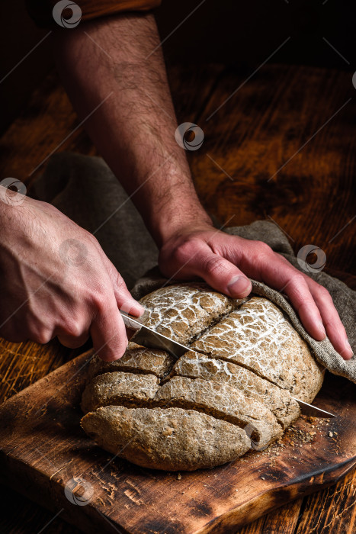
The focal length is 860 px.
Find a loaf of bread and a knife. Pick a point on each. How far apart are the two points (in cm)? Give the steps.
Loaf of bread: at (202, 383), depth ≈ 72.6 cm
Knife: at (181, 349), depth ≈ 74.7 cm
Gap in the image plane ≈ 3.2 cm
Depth gap = 74.7 - 72.6 = 2.1 cm
Distance = √(gap in the image plane² + depth gap²) = √(3.2² + 2.1²) = 3.8 cm
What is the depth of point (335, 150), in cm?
111.3
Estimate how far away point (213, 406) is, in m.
0.72
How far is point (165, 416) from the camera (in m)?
0.72
